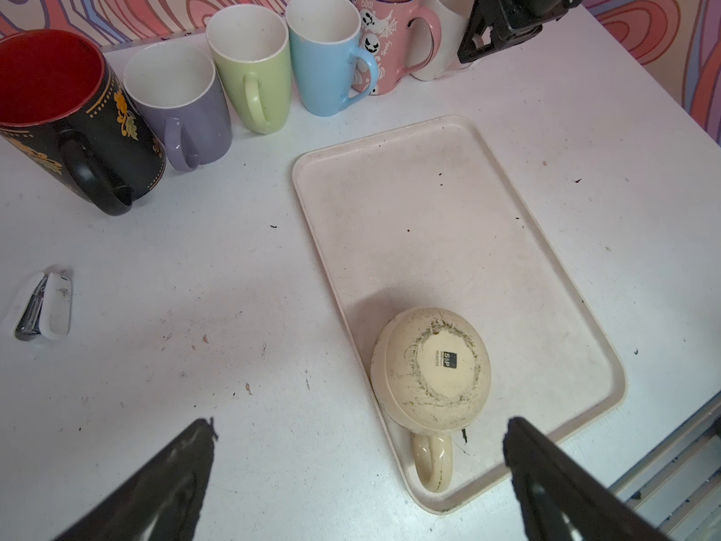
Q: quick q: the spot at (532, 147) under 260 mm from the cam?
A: no
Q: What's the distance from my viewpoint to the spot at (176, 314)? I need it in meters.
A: It's 0.307 m away.
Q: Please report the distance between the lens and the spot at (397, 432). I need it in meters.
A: 0.294 m from the camera.
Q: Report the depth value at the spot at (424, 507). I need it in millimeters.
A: Estimated at 268 mm.
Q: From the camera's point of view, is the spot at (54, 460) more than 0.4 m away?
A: no
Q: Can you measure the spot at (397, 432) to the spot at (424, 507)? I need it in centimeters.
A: The distance is about 5.9 cm.
